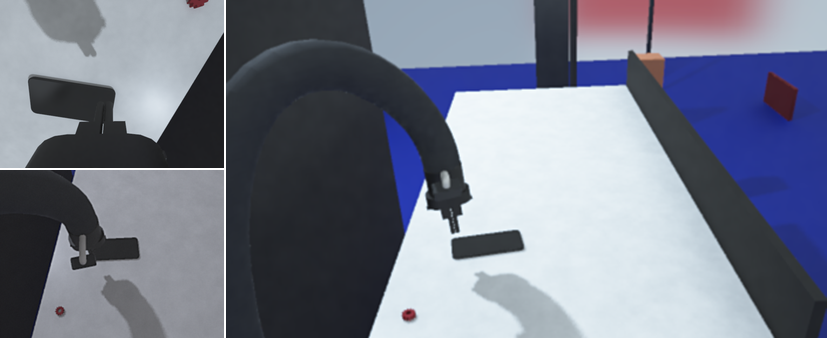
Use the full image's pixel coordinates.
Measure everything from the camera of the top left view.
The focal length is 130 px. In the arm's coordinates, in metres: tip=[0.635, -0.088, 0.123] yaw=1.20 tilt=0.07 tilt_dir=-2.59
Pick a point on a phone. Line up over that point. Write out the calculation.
Phone: pixel (67, 98)
Going straight down, the gripper lands at: (109, 82)
Gap right in the image ≈ -0.079 m
Gap up in the image ≈ -0.030 m
Image right, in the arm's axes = (cos(yaw), sin(yaw)) = (cos(1.20), sin(1.20)) = (0.362, 0.932)
Image up, in the arm's axes = (-sin(yaw), cos(yaw)) = (-0.932, 0.362)
Move = gap right · image right + gap up · image up = -0.079 · (0.362, 0.932) + (-0.030) · (-0.932, 0.362) = (-0.001, -0.084) m
Goal = tip + move = (0.635, -0.088) + (-0.001, -0.084) = (0.634, -0.172) m
Distance to move = √((-0.001)² + (-0.084)²) = 0.084 m
Already lined up (within 0.02 m)? 0.084 ≥ 0.02, so no
